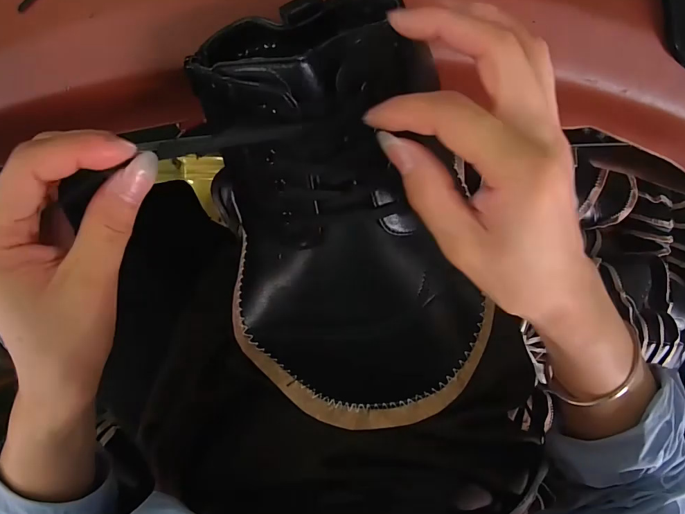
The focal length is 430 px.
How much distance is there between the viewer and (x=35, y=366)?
4.77 inches

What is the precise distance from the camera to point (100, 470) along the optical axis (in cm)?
22.4

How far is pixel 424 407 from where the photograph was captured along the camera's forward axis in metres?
0.260

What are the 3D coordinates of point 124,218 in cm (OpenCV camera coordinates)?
(-7.6, -1.5, 13.7)

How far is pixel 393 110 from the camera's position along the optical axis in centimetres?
15.3

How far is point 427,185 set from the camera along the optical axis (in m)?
0.159

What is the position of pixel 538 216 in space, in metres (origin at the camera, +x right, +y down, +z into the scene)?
(0.068, -0.015, 0.137)

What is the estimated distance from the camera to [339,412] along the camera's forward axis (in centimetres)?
27.3

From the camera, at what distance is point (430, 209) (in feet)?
0.524

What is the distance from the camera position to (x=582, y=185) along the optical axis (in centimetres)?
66.2

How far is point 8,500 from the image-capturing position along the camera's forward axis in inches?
6.08
